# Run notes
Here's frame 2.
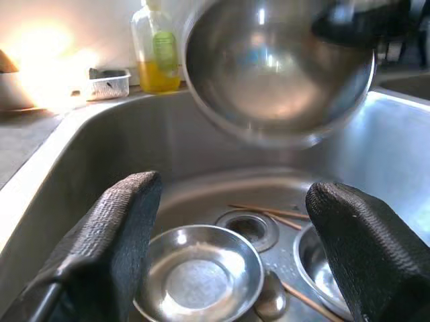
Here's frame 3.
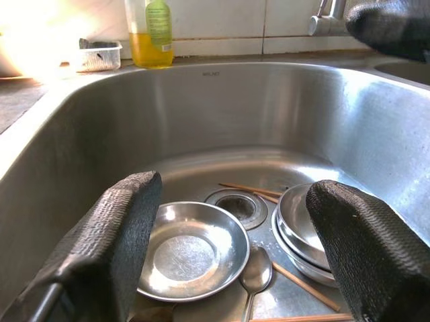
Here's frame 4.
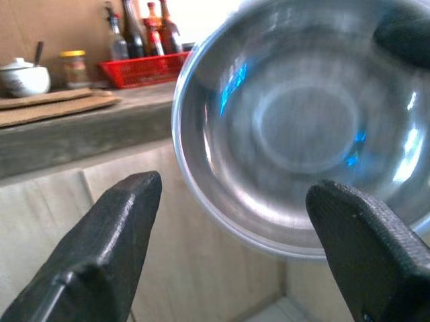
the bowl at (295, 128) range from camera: 171 mm.
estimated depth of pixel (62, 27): 911 mm.
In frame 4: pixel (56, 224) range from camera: 544 mm.
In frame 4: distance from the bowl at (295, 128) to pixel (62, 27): 1029 mm.
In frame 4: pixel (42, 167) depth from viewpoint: 496 mm.
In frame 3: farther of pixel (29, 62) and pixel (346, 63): Pixel (346, 63).
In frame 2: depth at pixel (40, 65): 464 mm.
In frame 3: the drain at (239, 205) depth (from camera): 472 mm.
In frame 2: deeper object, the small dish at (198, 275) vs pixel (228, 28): The small dish at (198, 275).
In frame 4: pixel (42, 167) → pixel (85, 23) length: 672 mm.
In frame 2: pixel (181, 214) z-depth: 487 mm.
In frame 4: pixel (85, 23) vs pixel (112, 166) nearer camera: Pixel (112, 166).
